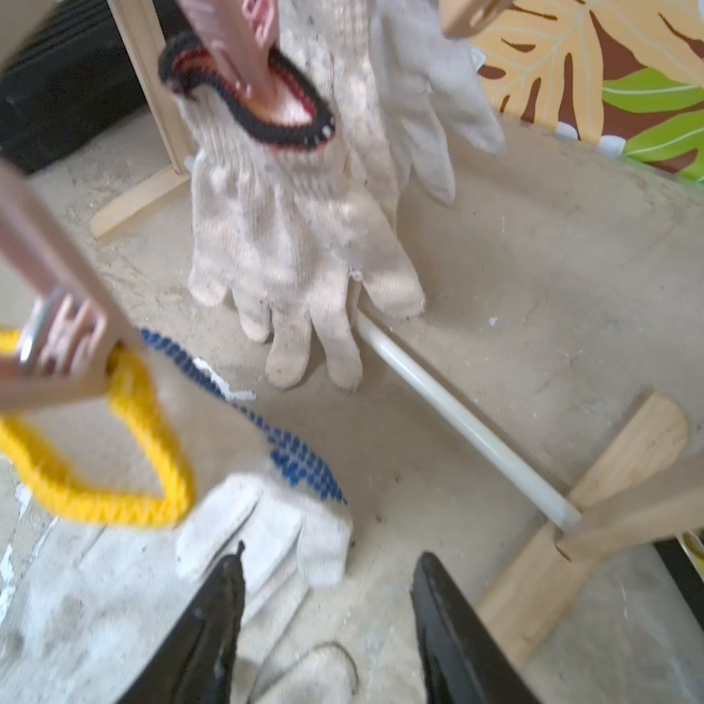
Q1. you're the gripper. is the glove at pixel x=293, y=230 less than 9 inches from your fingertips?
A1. Yes

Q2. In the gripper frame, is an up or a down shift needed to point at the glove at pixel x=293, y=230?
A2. Up

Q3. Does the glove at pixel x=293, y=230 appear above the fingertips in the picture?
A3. Yes

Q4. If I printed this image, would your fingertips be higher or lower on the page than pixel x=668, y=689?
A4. Higher

